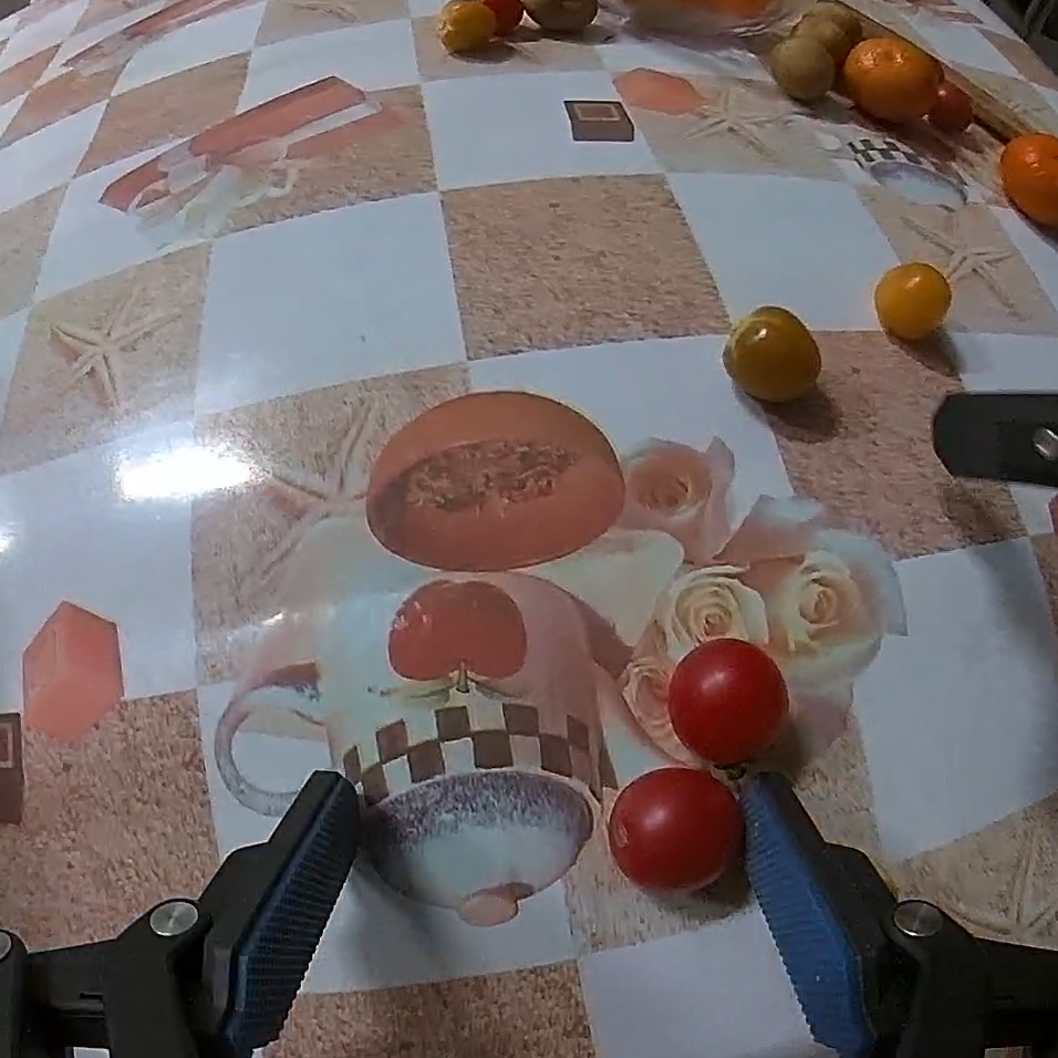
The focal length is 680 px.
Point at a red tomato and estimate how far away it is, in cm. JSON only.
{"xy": [676, 830], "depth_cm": 10.7}
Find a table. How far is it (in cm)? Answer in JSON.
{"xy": [342, 313], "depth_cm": 15.1}
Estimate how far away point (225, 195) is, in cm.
16.4
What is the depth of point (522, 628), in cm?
13.3
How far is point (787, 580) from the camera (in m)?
0.138
